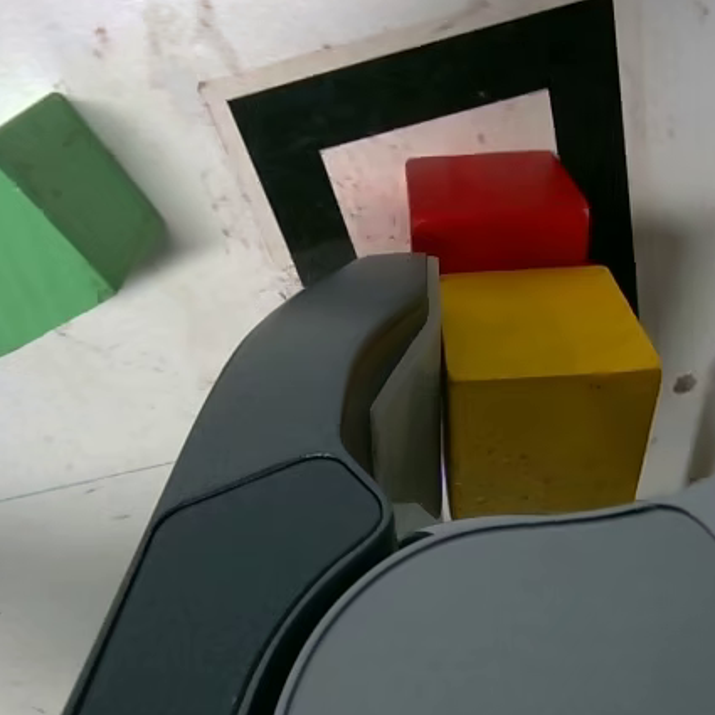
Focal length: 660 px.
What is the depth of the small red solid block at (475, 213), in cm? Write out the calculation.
Physical size ≈ 3.9 cm
Edges: (412, 217), (588, 206)
Apparent size = √((588 − 412)² + (217 − 206)²) = 176 px
Distance = focal length × physical size ÷ apparent size = 660 × 3.9 ÷ 176 = 14.6 cm
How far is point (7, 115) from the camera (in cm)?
16.1
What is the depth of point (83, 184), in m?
0.15
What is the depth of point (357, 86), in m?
0.16
